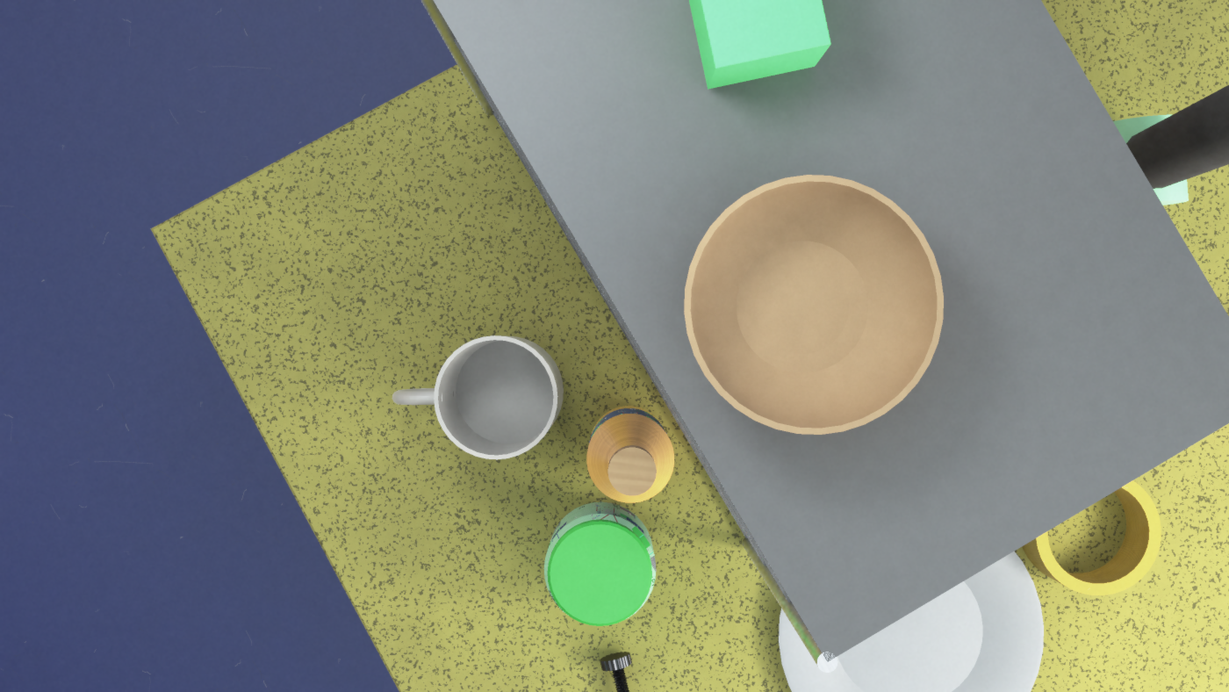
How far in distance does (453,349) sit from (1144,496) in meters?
0.535

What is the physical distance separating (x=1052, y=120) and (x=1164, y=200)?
1.063 ft

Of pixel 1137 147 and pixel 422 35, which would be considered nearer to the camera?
pixel 1137 147

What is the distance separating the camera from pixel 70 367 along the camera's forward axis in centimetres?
179.9

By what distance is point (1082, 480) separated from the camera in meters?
0.700

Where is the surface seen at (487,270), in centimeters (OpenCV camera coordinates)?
(-9.9, -5.9, 111.0)

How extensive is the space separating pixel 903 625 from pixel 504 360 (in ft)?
1.223

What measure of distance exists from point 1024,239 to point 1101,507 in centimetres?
48.3

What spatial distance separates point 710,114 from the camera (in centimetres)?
69.9

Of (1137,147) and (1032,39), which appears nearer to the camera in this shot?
(1032,39)

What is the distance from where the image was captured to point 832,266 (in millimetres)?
695

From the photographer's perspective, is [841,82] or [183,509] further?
[183,509]

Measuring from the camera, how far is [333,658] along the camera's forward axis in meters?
1.800

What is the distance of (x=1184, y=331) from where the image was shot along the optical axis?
70.0 centimetres

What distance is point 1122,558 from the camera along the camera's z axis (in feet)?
3.596

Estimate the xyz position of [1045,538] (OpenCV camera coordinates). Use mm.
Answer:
(321, 144, 1063)

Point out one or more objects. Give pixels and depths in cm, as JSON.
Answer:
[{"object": "mug", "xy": [493, 396], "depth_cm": 110.7}, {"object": "bowl", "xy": [814, 305], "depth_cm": 69.5}]

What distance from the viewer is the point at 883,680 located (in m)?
1.108
